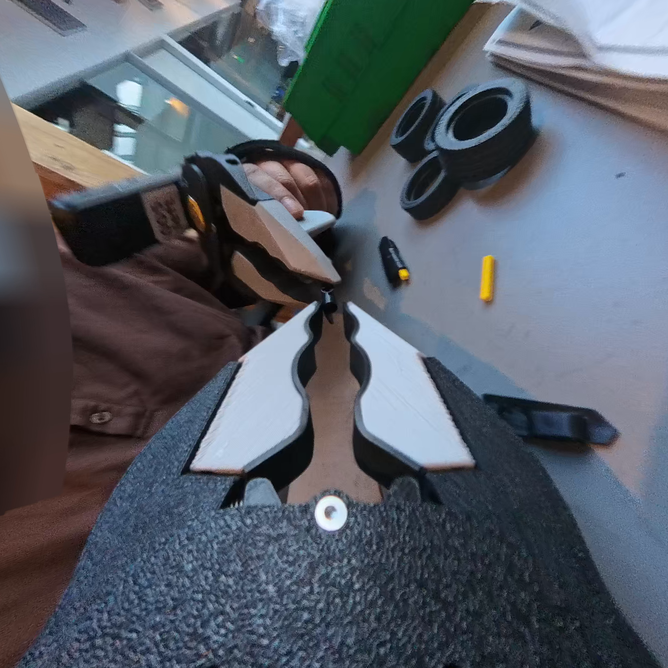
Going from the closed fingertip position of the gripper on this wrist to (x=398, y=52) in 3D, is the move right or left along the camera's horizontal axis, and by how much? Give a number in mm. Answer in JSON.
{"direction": "right", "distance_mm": 63}

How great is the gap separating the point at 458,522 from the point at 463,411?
0.107 ft

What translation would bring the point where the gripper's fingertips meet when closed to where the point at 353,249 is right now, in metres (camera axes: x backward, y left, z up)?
(-0.117, -0.019, 0.067)

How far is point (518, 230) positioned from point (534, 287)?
0.108 ft

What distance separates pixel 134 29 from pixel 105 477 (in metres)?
5.453

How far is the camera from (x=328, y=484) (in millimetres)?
178

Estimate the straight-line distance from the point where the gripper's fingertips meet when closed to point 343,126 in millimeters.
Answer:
283

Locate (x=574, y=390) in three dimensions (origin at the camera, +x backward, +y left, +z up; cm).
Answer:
(-9.2, -7.9, -1.9)

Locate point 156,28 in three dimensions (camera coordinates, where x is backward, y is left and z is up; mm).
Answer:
(-3691, 2339, 4026)

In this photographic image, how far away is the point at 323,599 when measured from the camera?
4.2cm

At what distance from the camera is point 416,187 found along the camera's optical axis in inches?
7.93

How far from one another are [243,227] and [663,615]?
219mm

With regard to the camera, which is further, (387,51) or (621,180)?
(387,51)

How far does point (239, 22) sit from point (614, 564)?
24.108 feet

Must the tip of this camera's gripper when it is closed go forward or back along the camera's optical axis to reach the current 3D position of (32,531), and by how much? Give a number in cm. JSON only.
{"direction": "forward", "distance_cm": 4.2}

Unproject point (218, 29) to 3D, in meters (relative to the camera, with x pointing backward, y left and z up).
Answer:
(-4.657, 1.922, 5.068)

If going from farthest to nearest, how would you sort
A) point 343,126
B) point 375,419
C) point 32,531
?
point 343,126 → point 32,531 → point 375,419

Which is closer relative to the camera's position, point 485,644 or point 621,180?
point 485,644

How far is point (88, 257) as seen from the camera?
17.7 centimetres

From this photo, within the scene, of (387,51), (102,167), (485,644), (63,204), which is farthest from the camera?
(102,167)

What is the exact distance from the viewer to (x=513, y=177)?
0.470ft

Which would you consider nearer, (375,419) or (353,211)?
(375,419)

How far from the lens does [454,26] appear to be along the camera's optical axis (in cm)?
25.8

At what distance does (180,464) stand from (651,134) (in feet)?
0.597

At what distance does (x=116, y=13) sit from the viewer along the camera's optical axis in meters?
3.357

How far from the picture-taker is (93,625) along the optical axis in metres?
0.039

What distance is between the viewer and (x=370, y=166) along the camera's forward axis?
0.310m
